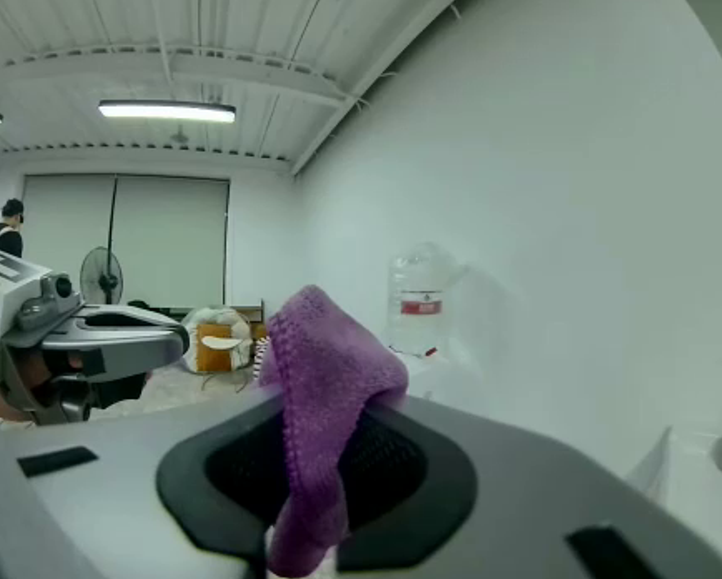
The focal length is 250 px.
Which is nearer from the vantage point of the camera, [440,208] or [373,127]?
[440,208]

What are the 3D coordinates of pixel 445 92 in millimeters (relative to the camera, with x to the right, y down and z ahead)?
(529, -1138, 1201)

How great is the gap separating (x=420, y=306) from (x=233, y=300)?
10.375 ft

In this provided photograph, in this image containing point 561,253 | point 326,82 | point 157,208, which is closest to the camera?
point 561,253

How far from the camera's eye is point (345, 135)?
7.674 ft

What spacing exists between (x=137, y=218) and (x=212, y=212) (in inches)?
46.57

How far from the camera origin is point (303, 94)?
1.750 meters

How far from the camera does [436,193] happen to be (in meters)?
1.363

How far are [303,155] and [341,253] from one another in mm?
1663

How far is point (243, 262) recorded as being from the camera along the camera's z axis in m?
3.464

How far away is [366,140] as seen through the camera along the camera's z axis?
1.979 meters

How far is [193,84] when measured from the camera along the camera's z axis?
1.567 meters

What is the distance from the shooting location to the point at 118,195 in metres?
2.601

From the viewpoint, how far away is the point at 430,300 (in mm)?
1103

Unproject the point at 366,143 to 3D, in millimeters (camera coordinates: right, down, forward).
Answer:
(73, -1264, 1980)

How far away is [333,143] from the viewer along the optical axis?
8.467 ft

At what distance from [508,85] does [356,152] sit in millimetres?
1518

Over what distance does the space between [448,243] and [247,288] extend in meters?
3.093

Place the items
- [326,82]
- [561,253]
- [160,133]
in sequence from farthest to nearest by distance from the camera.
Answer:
[160,133] > [326,82] > [561,253]

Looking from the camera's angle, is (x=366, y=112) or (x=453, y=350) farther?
(x=366, y=112)

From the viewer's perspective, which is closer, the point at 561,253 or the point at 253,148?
the point at 561,253

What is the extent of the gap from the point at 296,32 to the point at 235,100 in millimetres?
1125

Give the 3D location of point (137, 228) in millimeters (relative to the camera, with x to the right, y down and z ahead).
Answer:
(-3313, -835, 2815)
